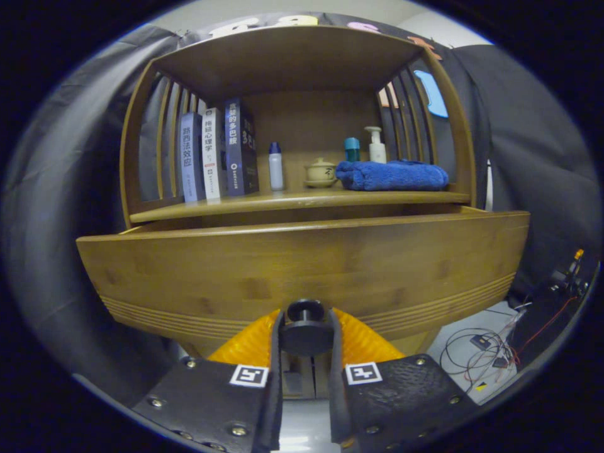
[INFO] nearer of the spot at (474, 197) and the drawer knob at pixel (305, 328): The drawer knob at pixel (305, 328)
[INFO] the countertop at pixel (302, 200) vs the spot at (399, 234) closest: The spot at (399, 234)
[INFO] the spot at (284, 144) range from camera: 546 mm
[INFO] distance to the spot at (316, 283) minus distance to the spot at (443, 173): -143 mm
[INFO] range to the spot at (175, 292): 139 mm
